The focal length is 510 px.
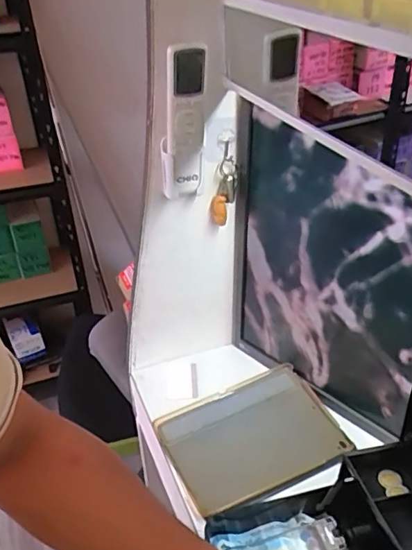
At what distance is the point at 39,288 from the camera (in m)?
1.519

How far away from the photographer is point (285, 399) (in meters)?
0.770

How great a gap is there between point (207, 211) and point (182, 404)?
0.958 ft

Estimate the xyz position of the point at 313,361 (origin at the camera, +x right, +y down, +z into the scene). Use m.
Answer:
(0.162, 0.132, 0.768)

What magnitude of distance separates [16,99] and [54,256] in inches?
16.70

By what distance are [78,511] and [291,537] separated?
1.069 ft

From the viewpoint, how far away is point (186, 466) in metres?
0.675

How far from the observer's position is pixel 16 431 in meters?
0.368

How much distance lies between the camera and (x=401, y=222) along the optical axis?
572 mm

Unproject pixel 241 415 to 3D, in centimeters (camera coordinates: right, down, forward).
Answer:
(5.3, 21.0, 75.1)

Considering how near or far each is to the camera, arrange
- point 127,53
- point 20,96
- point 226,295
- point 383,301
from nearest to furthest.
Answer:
point 383,301 < point 226,295 < point 127,53 < point 20,96

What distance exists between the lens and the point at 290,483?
0.657 meters

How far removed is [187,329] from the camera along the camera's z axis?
0.835 metres

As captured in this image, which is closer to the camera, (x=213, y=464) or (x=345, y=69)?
(x=213, y=464)

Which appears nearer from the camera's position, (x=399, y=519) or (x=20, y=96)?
(x=399, y=519)

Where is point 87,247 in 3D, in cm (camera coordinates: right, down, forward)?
(-33.4, -7.6, 145.5)

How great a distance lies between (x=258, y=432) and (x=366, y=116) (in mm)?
1244

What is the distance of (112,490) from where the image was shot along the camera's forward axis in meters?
0.387

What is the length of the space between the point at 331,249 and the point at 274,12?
343 mm

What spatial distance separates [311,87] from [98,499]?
4.513 ft

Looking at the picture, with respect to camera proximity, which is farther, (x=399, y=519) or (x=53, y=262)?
(x=53, y=262)

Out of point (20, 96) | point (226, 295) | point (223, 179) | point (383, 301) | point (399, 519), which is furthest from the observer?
point (20, 96)

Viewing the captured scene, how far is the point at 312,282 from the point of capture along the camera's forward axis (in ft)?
2.293
